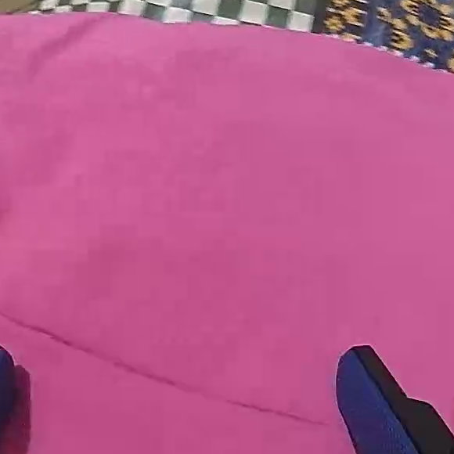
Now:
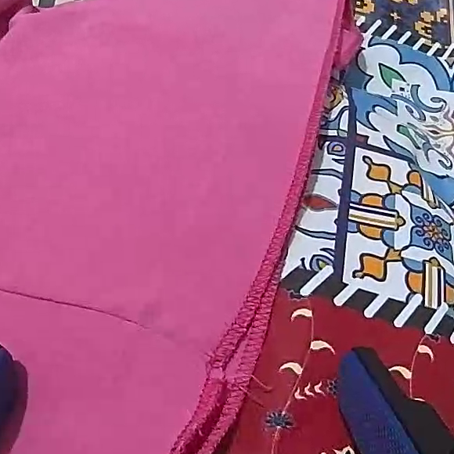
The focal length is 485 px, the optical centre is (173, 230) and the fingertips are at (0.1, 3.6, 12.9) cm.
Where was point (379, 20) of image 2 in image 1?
[415, 56]
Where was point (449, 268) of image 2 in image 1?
out of view
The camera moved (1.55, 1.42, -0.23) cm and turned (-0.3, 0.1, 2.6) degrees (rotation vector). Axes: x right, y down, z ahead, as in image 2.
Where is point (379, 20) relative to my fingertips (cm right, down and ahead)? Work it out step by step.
Match in image 1: (415, 56)
Lens distortion: too large to triangulate
Depth ≈ 25.4 cm
Right of the camera ≈ 12.4 cm
Down from the camera ≈ -12.7 cm
From the fingertips = (right, down, depth) − fingertips = (12.4, -12.7, 25.4) − (0.1, 3.6, 12.9) = (12.3, -16.3, 12.5) cm
Between the fingers? no
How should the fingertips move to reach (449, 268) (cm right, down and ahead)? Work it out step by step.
Match in image 1: out of view, so can't triangulate
Depth ≈ 14.3 cm
Right of the camera ≈ 9.2 cm
Down from the camera ≈ 1.3 cm
From the fingertips = (right, down, depth) − fingertips = (9.2, 1.3, 14.3) − (0.1, 3.6, 12.9) = (9.1, -2.3, 1.4) cm
Between the fingers? no
